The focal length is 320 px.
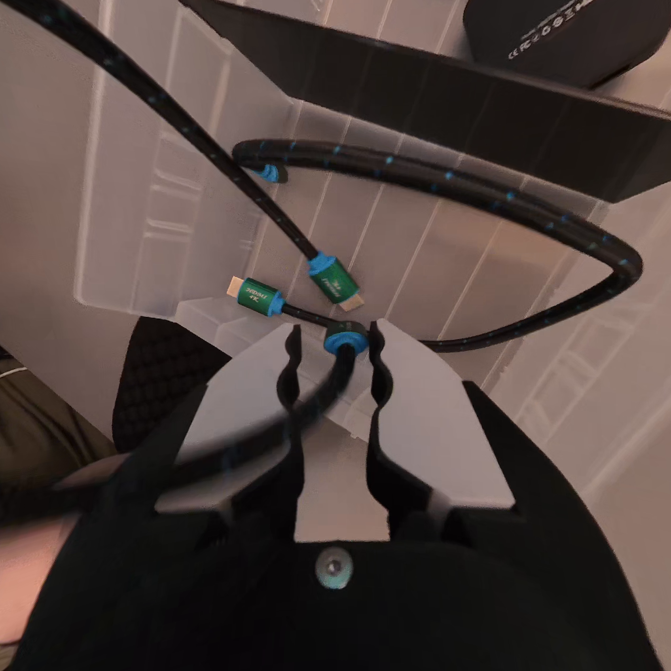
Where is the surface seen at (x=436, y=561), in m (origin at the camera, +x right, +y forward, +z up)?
(0.016, 0.049, -0.036)

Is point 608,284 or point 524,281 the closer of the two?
point 608,284

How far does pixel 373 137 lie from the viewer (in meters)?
0.187

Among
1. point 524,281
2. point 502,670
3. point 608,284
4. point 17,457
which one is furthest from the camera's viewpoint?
point 17,457

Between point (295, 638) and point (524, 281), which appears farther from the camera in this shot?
point (524, 281)

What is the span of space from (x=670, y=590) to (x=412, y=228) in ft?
0.796

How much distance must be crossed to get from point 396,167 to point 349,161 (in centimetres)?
1.3

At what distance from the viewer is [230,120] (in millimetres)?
172

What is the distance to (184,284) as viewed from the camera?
0.650ft

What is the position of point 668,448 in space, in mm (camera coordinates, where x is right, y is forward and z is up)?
(166, 156, -57)

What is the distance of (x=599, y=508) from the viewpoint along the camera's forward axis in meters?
0.174

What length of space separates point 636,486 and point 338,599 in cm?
20.2

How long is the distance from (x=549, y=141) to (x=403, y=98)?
0.059 m

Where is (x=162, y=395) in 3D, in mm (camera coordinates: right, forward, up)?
(-147, 270, -51)

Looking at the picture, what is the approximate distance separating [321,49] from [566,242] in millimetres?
114

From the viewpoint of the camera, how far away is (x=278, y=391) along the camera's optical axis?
9.2 cm

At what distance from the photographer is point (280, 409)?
0.276 ft

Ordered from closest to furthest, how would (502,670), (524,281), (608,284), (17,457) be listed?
(502,670)
(608,284)
(524,281)
(17,457)

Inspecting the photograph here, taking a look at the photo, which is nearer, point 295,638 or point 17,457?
point 295,638

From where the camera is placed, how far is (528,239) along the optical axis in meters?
0.166

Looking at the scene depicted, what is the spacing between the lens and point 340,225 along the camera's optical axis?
20.4cm

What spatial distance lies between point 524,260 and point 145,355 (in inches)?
11.20

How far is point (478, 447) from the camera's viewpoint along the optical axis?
0.073 m
